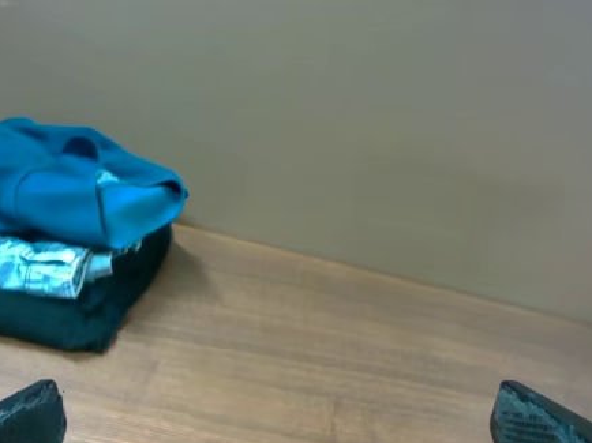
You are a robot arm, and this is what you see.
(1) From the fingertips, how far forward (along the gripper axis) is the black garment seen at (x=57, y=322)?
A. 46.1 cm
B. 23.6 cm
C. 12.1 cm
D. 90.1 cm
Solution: B
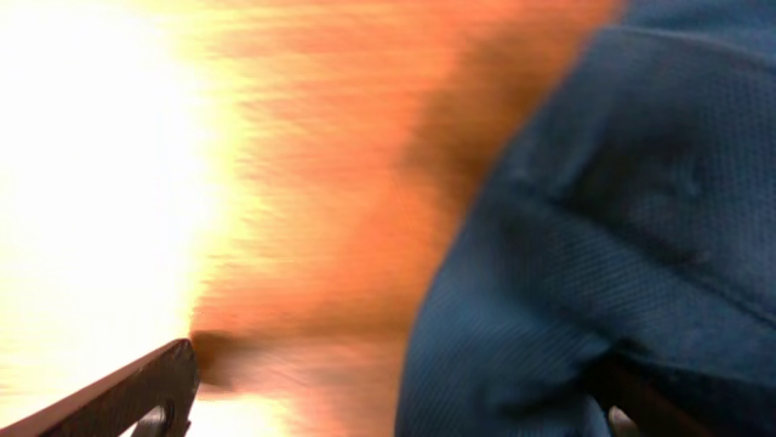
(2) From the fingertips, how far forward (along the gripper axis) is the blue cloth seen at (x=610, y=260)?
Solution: 1.3 cm
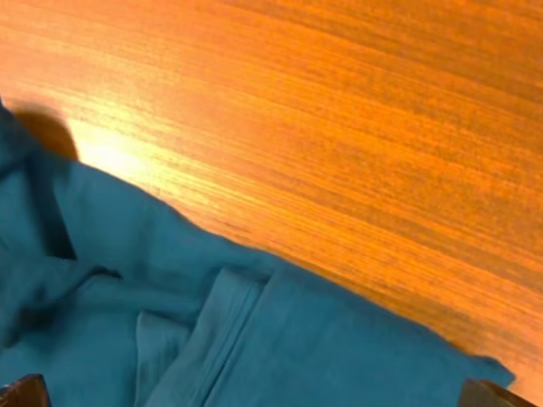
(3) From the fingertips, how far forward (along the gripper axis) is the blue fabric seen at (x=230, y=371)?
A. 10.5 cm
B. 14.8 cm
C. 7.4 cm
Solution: B
